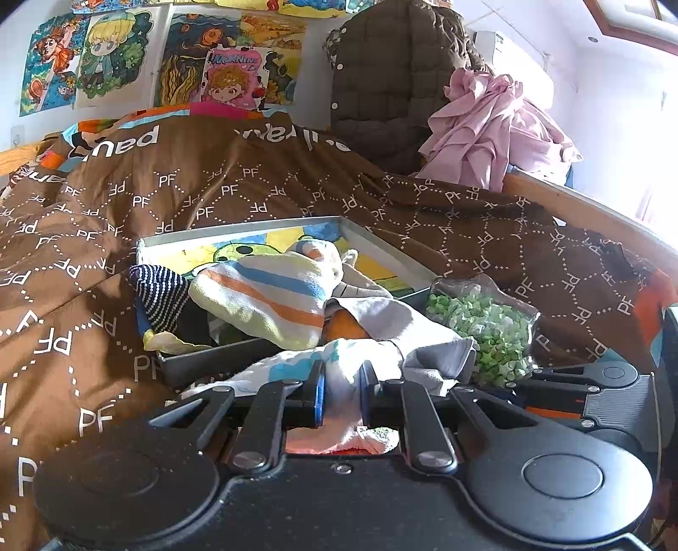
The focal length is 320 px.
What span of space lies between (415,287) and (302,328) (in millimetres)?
239

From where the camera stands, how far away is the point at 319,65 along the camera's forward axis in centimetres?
103.0

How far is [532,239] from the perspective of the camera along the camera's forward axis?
0.473 m

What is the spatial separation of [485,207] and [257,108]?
91.3 centimetres

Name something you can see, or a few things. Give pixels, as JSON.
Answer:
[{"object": "bunched white cloth", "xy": [339, 373]}]

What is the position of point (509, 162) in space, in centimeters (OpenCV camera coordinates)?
(39.5, -30.9, 63.1)

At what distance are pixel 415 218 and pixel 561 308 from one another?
0.340 metres

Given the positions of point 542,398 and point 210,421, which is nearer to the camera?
point 210,421

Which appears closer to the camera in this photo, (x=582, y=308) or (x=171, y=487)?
(x=171, y=487)

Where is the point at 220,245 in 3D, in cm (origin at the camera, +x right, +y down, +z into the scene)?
(-18.7, -7.0, 45.2)

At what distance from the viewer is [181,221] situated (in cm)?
47.4

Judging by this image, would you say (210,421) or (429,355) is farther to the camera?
(429,355)

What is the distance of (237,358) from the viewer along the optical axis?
25.2 cm

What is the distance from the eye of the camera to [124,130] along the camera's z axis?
1.757ft

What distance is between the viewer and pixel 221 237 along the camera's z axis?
0.456 m

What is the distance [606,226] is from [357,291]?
1.779 feet

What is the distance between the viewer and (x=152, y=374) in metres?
0.228

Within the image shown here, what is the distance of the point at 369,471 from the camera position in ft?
0.186
